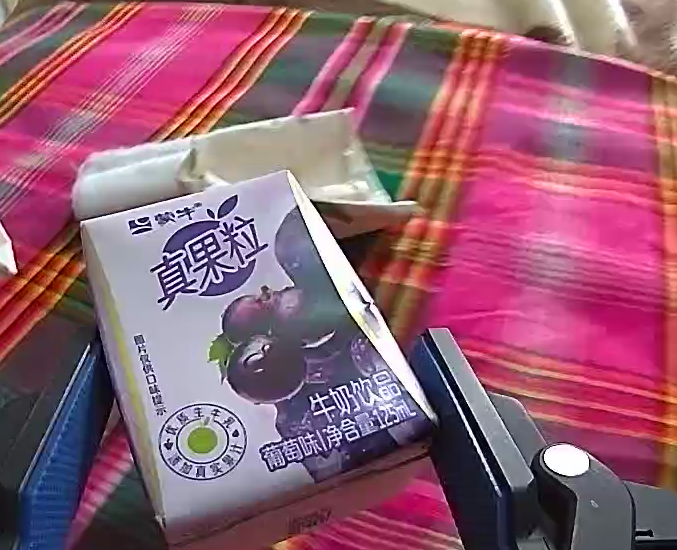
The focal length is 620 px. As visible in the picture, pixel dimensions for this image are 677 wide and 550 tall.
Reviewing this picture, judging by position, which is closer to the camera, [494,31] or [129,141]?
[129,141]

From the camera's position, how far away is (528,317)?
234 mm

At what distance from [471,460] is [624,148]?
0.891 feet

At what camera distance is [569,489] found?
7.7 centimetres

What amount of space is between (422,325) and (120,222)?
13.9 centimetres

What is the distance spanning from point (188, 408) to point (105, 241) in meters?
0.041

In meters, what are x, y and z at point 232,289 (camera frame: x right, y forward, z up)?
(-0.020, 0.114, -0.003)

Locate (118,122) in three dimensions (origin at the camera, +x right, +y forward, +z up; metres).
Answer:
(-0.130, 0.341, 0.089)

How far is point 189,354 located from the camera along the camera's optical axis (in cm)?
10.5

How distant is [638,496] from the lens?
8.0 cm

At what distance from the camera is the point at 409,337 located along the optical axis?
0.230 meters

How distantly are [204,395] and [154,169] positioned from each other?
0.193 m

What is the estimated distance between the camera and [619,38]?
51.4 centimetres

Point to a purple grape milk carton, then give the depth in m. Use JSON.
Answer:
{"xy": [253, 336], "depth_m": 0.108}

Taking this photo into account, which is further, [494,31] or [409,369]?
[494,31]

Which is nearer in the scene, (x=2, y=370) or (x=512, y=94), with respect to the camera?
(x=2, y=370)

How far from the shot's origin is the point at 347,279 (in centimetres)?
11.7

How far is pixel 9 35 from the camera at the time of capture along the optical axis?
1.471ft
